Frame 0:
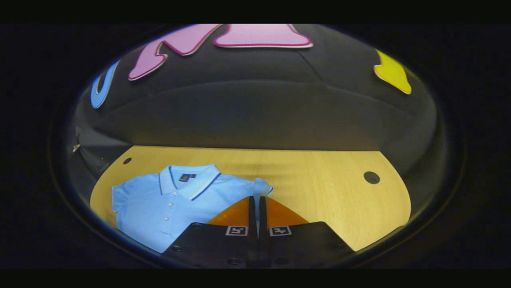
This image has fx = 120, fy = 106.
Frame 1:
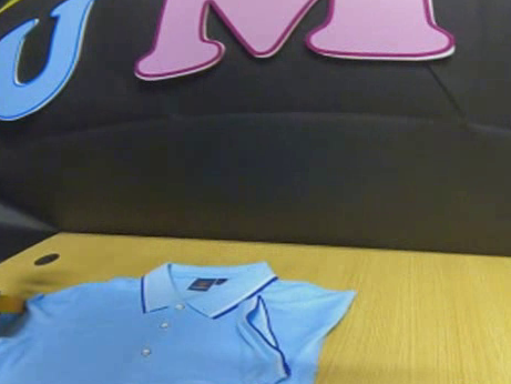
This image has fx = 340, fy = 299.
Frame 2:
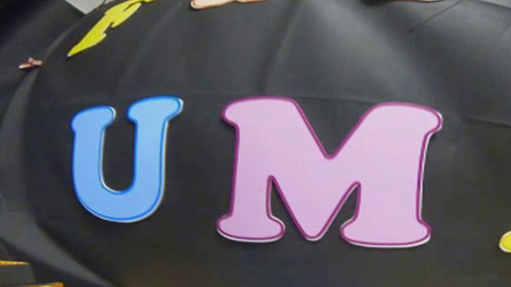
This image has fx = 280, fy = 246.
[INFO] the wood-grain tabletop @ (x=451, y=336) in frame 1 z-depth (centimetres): 24.6
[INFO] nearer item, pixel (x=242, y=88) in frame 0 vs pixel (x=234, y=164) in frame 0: pixel (x=242, y=88) in frame 0
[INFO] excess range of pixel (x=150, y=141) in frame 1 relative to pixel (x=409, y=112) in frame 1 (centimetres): 14.9
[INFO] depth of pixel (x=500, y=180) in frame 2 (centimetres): 26.3
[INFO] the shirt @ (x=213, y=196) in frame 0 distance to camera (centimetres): 23.1
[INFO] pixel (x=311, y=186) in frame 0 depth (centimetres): 24.3
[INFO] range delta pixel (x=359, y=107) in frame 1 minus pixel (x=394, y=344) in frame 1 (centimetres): 12.5
